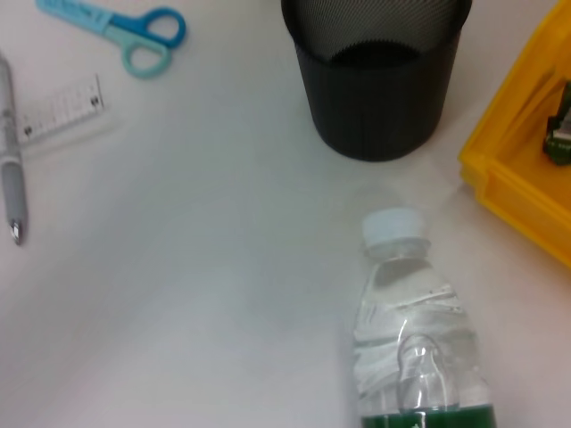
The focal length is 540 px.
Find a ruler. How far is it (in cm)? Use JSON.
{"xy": [78, 102], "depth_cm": 36.9}
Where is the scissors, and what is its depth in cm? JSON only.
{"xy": [128, 31], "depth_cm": 37.5}
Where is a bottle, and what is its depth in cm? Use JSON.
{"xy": [419, 378], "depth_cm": 25.6}
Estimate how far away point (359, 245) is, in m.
0.31
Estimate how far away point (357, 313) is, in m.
0.29
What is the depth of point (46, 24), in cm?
39.6
